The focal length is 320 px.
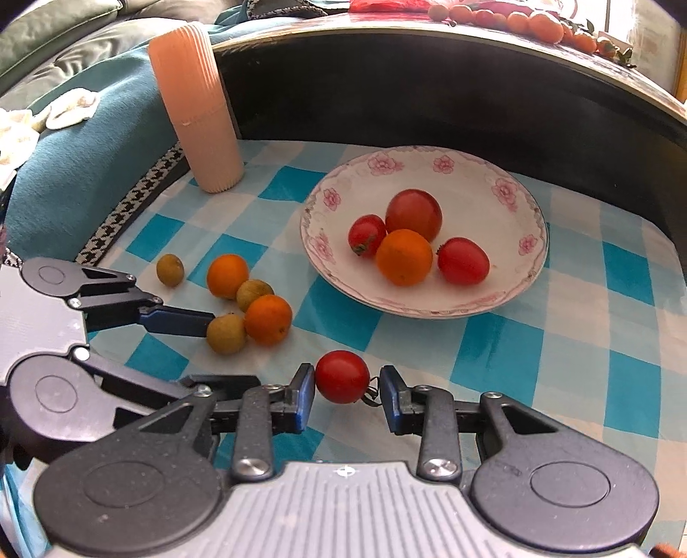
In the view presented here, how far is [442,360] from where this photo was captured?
7.17 inches

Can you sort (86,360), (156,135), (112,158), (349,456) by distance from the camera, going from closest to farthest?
(86,360)
(349,456)
(112,158)
(156,135)

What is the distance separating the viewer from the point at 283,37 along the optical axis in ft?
0.740

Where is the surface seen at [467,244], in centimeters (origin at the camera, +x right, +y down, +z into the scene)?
(7.7, -3.4, 18.8)

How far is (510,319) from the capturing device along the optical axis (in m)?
0.189

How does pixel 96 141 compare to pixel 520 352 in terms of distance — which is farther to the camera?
pixel 96 141

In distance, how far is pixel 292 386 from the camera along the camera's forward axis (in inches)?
4.46

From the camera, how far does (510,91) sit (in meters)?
0.196

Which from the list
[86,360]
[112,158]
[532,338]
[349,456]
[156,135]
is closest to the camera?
[86,360]

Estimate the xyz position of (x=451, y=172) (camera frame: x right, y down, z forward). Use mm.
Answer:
(93, -110, 255)

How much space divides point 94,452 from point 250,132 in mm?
413

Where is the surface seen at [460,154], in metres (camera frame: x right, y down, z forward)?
(0.101, -0.126, 0.248)

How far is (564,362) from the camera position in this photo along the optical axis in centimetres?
16.5

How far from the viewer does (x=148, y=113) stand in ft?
0.849

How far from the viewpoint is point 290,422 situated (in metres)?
0.097

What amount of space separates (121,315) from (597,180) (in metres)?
0.387

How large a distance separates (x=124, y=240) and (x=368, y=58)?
30.7 cm

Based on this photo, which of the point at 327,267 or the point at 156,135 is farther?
the point at 156,135

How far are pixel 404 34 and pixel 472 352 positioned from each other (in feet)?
0.814

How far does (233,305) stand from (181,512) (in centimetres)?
19.8

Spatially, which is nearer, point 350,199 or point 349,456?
point 349,456

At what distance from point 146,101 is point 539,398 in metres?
0.441

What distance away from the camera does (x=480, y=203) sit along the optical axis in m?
0.238
